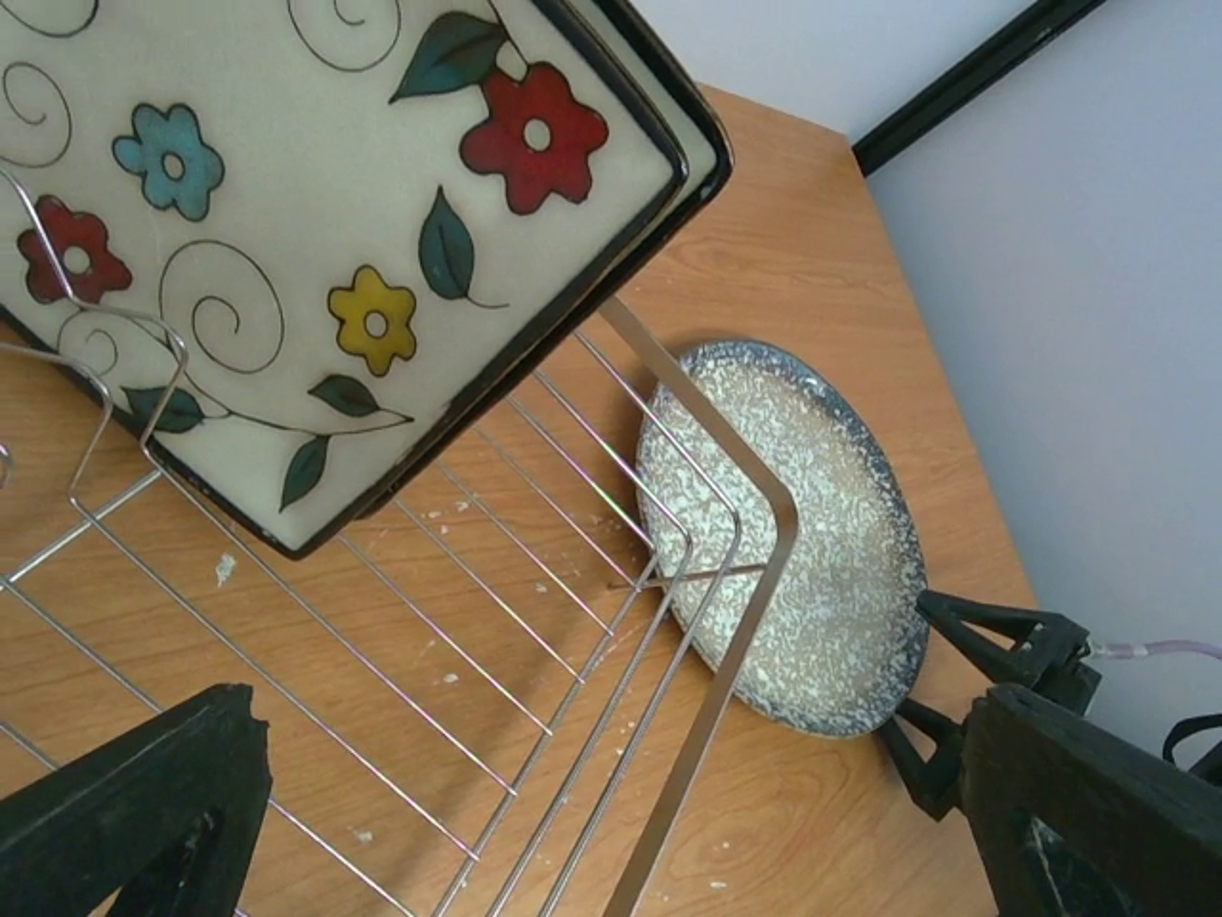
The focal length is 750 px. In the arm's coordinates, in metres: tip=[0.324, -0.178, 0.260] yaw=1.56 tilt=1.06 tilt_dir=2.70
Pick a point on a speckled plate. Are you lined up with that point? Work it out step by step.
Speckled plate: pixel (837, 650)
Spot straight below the gripper: (220, 806)
Gap right in the picture ≈ 0.356 m
Gap up in the picture ≈ 0.106 m
Picture right, in the arm's axes = (cos(yaw), sin(yaw)) = (cos(1.56), sin(1.56)) = (0.011, 1.000)
Picture up, in the arm's axes = (-sin(yaw), cos(yaw)) = (-1.000, 0.011)
Move = gap right · picture right + gap up · picture up = 0.356 · (0.011, 1.000) + 0.106 · (-1.000, 0.011) = (-0.102, 0.357) m
New position = tip + move = (0.324, -0.178) + (-0.102, 0.357) = (0.222, 0.179) m
Length of the move = √((-0.102)² + 0.357²) = 0.371 m
Lined up (within 0.02 m)? 0.371 ≥ 0.02, so no
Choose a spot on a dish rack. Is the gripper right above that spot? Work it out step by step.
Dish rack: pixel (464, 669)
Spot straight below the gripper: (220, 806)
Gap right in the picture ≈ 0.093 m
Gap up in the picture ≈ 0.063 m
Picture right, in the arm's axes = (cos(yaw), sin(yaw)) = (cos(1.56), sin(1.56)) = (0.011, 1.000)
Picture up, in the arm's axes = (-sin(yaw), cos(yaw)) = (-1.000, 0.011)
Move = gap right · picture right + gap up · picture up = 0.093 · (0.011, 1.000) + 0.063 · (-1.000, 0.011) = (-0.062, 0.094) m
New position = tip + move = (0.324, -0.178) + (-0.062, 0.094) = (0.262, -0.084) m
Length of the move = √((-0.062)² + 0.094²) = 0.113 m
Lined up (within 0.02 m)? 0.113 ≥ 0.02, so no
